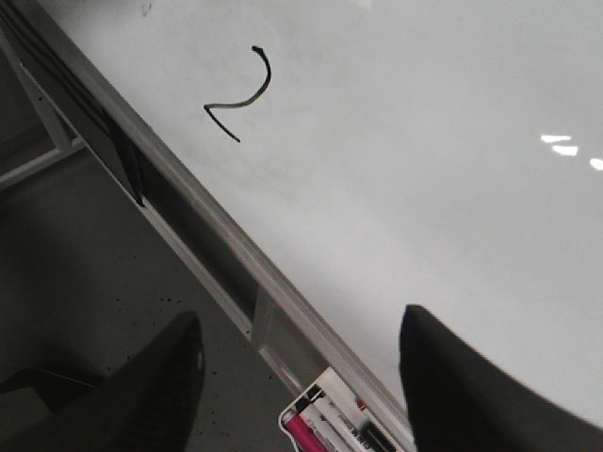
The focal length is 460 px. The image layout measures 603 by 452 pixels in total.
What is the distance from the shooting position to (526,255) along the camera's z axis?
0.780ft

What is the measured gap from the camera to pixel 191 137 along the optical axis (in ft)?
1.14

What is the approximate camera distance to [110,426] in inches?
2.64

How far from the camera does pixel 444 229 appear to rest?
0.848 ft

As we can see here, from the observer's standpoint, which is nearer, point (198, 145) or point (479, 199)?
point (479, 199)

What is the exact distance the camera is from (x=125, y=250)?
1.20 meters

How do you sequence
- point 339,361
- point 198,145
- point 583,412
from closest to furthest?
point 583,412 → point 339,361 → point 198,145

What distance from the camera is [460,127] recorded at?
24.4 cm

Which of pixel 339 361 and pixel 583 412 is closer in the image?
pixel 583 412

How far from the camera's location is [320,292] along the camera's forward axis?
0.31 m

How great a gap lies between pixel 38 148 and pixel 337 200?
1186mm

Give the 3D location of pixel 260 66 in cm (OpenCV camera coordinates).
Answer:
(-3.0, -9.9, 30.6)

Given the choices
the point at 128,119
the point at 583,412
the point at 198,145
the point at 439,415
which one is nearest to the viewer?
the point at 439,415

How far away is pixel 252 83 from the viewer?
312 millimetres

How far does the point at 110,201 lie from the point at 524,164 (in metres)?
1.20

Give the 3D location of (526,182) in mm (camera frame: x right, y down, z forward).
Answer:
(110, -17, 231)

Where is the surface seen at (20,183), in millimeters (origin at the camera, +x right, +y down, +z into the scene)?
(-762, -89, 1244)

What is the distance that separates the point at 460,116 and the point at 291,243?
138 mm

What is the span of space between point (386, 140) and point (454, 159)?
1.59 inches

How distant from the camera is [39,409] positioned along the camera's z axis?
822 millimetres

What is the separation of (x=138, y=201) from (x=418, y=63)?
609mm

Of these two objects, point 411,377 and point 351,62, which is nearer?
point 411,377

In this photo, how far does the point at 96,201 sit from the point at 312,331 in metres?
1.09
